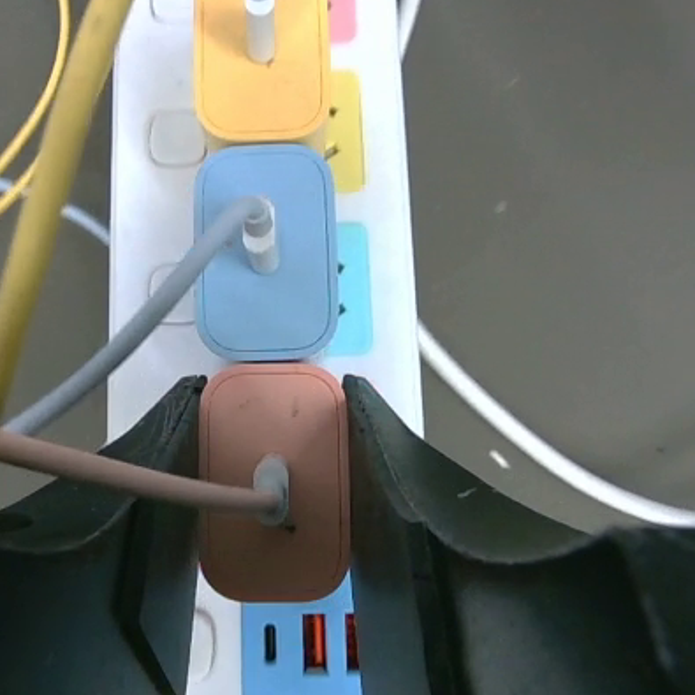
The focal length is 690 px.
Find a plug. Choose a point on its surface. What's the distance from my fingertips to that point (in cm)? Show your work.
Where the fingertips would meet: pixel (273, 394), depth ≈ 14.9 cm
Plug: pixel (266, 414), depth ≈ 12.6 cm
Forward = object depth - fingertip depth = 12.6 - 14.9 = -2.3 cm
Right of the fingertips ≈ -0.1 cm
Down from the fingertips ≈ 0.1 cm
Distance = sqrt(forward^2 + right^2 + down^2) = sqrt((-2.3)^2 + (-0.1)^2 + 0.1^2) = 2.3 cm
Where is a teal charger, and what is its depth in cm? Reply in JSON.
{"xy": [257, 317], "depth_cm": 13.0}
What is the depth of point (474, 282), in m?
0.244
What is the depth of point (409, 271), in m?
0.177
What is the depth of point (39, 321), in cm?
24.6
